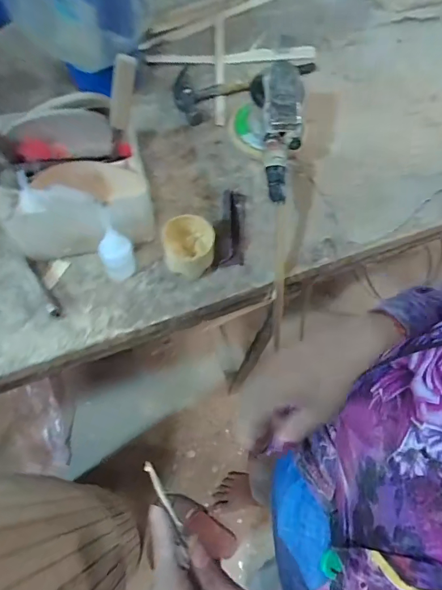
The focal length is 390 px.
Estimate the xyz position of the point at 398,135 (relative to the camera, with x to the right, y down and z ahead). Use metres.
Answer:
(0.267, -0.239, 0.581)

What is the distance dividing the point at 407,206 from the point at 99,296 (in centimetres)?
41.8

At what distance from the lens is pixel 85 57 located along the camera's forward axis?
1.653ft

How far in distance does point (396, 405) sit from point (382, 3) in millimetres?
813

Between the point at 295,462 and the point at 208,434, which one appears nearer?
the point at 295,462

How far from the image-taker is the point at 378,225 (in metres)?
0.506

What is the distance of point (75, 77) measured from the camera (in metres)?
0.546

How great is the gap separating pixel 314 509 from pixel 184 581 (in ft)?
0.341

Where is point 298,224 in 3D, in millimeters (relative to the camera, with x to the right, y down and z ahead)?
(100, -91, 502)

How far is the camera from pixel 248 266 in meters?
0.468

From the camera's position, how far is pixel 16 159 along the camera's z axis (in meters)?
0.430

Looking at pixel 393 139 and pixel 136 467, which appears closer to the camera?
pixel 393 139

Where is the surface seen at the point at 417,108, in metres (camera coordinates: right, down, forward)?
(0.303, -0.288, 0.598)

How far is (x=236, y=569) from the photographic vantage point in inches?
39.66

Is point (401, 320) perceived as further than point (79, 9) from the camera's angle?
No

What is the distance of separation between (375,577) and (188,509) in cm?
99.2

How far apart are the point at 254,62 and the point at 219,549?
111.9 cm

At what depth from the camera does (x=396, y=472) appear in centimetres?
18.7

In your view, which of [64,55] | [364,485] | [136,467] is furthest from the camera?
[136,467]

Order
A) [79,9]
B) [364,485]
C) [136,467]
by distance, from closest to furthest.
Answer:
[364,485], [79,9], [136,467]

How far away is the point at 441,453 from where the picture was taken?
0.174 metres

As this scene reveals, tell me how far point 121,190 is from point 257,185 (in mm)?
183

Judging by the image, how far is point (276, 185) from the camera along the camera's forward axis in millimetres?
456
